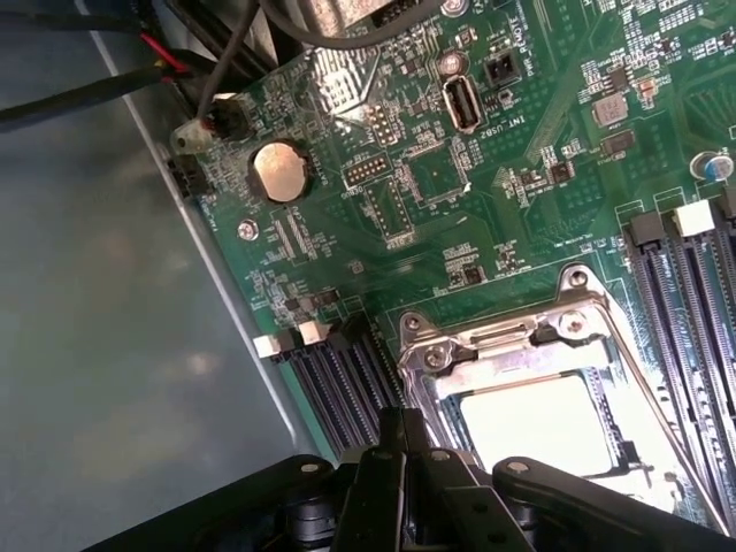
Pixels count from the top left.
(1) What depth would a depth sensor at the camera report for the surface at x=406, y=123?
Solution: 14.1 centimetres
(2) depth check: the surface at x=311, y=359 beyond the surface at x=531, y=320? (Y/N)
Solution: Y
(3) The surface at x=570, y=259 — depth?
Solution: 14.0 centimetres
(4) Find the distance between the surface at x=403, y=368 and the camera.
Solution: 16.4 centimetres
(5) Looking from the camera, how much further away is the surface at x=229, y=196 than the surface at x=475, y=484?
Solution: 7.7 centimetres
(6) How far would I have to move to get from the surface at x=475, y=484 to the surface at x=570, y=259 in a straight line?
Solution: 7.9 centimetres
